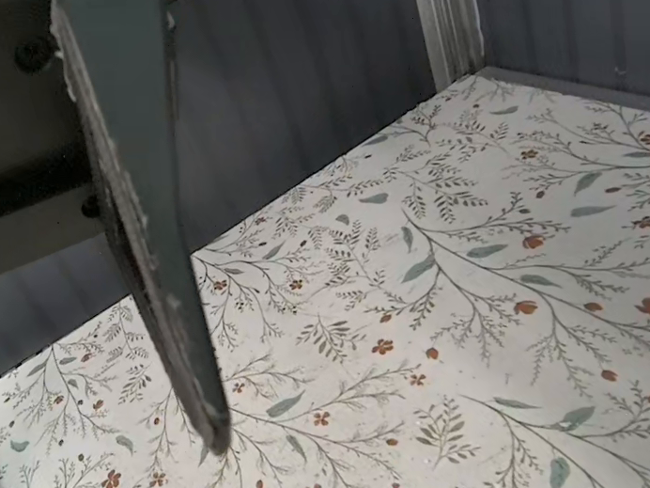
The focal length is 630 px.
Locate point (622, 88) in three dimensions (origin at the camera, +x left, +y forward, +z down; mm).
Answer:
(-284, 764, -144)

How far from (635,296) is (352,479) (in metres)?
0.232

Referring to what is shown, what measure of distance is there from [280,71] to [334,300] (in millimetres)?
326

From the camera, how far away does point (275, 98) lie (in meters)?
0.817

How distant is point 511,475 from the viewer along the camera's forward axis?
1.413ft

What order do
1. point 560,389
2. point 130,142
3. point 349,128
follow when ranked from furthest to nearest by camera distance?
point 349,128
point 560,389
point 130,142

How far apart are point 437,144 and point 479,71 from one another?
17.8cm

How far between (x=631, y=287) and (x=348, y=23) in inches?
18.19

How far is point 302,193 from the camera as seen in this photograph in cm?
77.6

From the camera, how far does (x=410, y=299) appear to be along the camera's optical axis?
0.579 meters

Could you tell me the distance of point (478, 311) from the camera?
548 millimetres

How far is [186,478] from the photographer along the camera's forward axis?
48.7 cm

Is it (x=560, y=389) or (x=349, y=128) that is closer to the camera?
(x=560, y=389)

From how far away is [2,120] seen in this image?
126mm

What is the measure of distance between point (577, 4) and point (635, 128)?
0.154 m

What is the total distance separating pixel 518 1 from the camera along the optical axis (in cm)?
81.3

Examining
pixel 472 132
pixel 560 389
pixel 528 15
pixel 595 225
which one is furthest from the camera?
pixel 528 15

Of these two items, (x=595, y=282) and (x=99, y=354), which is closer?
(x=595, y=282)

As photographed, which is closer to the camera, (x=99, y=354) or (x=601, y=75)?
(x=99, y=354)

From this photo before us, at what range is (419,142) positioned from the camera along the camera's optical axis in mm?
779

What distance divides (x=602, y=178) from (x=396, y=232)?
0.170 meters

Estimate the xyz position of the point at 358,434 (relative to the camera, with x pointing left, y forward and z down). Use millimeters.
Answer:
(-19, 481, 132)

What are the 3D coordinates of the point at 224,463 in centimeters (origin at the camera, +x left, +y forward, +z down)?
(8.1, 49.0, 16.2)
